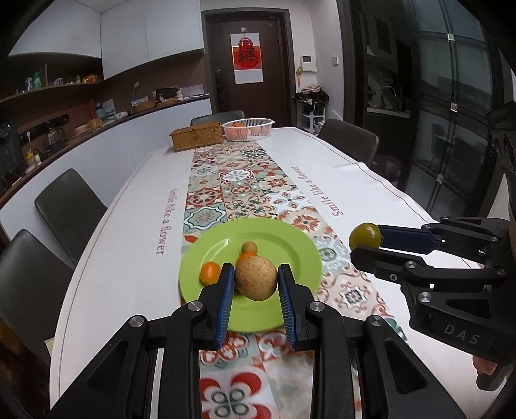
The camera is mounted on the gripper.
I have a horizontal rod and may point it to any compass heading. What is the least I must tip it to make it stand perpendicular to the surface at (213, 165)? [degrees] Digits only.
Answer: 90
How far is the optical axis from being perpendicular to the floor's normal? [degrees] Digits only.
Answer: 35
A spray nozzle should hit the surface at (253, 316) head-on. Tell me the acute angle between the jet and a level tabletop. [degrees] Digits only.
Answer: 71
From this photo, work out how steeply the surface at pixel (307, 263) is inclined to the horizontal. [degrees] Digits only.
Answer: 19
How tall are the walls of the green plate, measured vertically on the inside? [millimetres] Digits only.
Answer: 16
